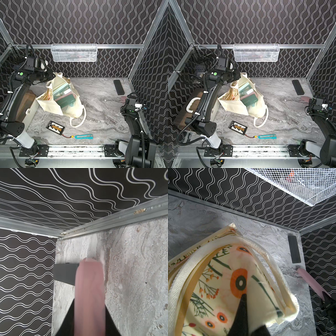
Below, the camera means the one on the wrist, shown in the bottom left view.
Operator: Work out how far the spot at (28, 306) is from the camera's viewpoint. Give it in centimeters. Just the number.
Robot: 47.2
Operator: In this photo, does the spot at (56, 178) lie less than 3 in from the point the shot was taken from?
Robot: no
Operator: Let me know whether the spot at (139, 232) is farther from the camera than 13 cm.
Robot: yes
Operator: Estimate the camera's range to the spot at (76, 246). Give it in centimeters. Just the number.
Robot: 36.1
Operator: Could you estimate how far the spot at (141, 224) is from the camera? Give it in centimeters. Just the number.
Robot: 18.3
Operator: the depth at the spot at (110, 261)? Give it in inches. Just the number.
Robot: 9.3
